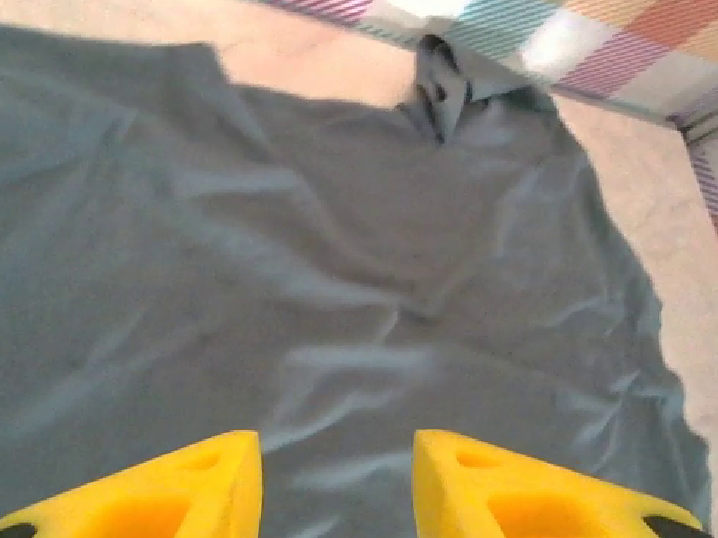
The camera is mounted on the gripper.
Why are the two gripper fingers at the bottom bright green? They aren't green; the two gripper fingers are yellow.
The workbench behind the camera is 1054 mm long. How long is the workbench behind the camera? 1054 mm
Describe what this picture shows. A wrinkled blue-grey cloth lies spread on a pale surface, with colourful checked material along the top and two yellow gripper fingers at the bottom.
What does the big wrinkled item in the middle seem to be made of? Soft woven or knitted fabric
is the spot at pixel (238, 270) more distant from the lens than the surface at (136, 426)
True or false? True
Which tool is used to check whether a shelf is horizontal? A spirit level
